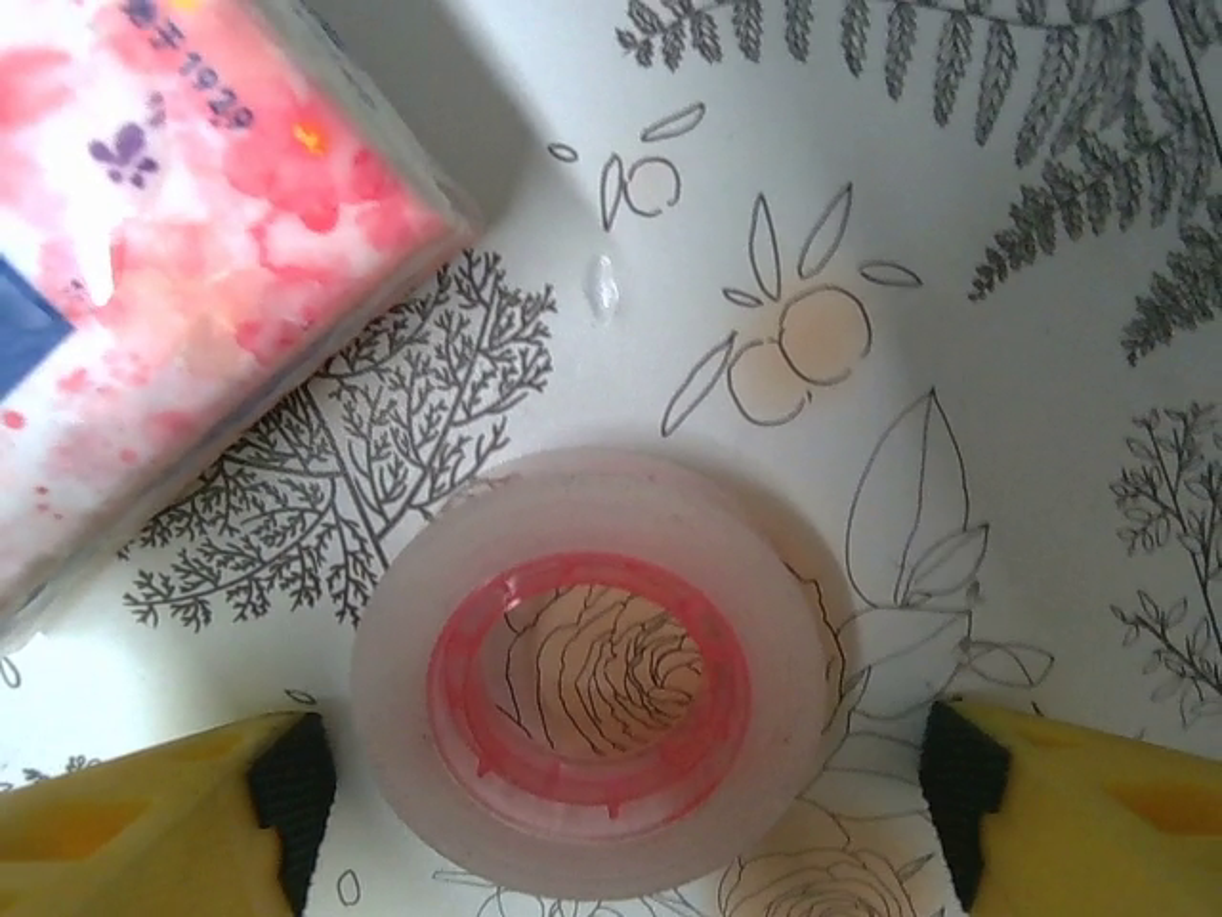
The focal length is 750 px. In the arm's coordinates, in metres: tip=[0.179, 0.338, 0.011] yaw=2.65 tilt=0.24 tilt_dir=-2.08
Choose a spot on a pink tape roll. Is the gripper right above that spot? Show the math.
Pink tape roll: at (602, 669)
Where the gripper would land: (626, 742)
Gap right in the picture ≈ -0.003 m
Gap up in the picture ≈ 0.010 m
Picture right, in the arm's axes = (cos(yaw), sin(yaw)) = (cos(2.65), sin(2.65)) = (-0.882, 0.472)
Picture up, in the arm's axes = (-sin(yaw), cos(yaw)) = (-0.472, -0.882)
Move = gap right * picture right + gap up * picture up = -0.003 * (-0.882, 0.472) + 0.010 * (-0.472, -0.882) = (-0.002, -0.010) m
New position = tip + move = (0.179, 0.338) + (-0.002, -0.010) = (0.177, 0.328) m
Distance to move = sqrt((-0.002)^2 + (-0.010)^2) = 0.010 m
Lined up (within 0.02 m)? 0.010 < 0.02, so yes
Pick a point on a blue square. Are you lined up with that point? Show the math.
Blue square: at (23, 329)
Where the gripper would land: (626, 742)
Gap right in the picture ≈ -0.044 m
Gap up in the picture ≈ 0.052 m
Picture right, in the arm's axes = (cos(yaw), sin(yaw)) = (cos(2.65), sin(2.65)) = (-0.882, 0.472)
Picture up, in the arm's axes = (-sin(yaw), cos(yaw)) = (-0.472, -0.882)
Move = gap right * picture right + gap up * picture up = -0.044 * (-0.882, 0.472) + 0.052 * (-0.472, -0.882) = (0.014, -0.067) m
New position = tip + move = (0.179, 0.338) + (0.014, -0.067) = (0.193, 0.271) m
Distance to move = sqrt(0.014^2 + (-0.067)^2) = 0.068 m
Lined up (within 0.02 m)? 0.068 >= 0.02, so no
